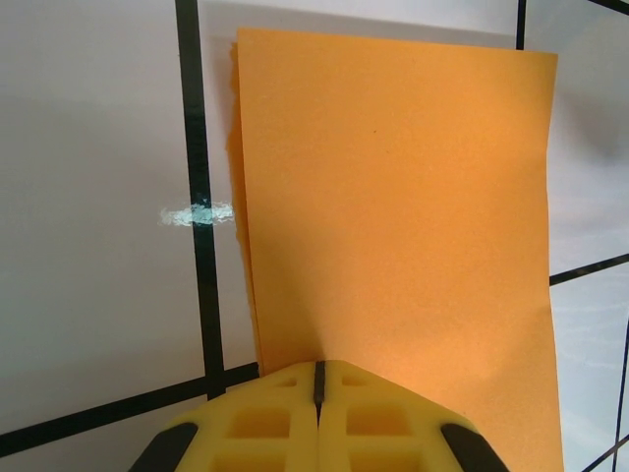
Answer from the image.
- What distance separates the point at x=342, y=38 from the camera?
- 8.5 cm
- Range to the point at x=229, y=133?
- 7.6 cm
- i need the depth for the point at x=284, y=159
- 8.2 cm
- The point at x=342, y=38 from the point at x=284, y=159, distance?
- 3.0 cm
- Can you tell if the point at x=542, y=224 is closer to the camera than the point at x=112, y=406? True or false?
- false
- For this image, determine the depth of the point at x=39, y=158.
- 6.1 cm
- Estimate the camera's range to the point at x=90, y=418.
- 7.0 cm
